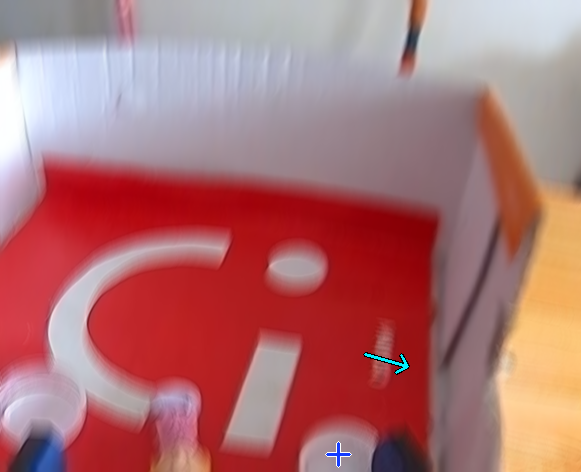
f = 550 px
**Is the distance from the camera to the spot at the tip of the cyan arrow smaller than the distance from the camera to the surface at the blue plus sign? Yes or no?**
No

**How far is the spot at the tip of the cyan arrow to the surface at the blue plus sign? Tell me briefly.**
Looks like 6.1 centimetres.

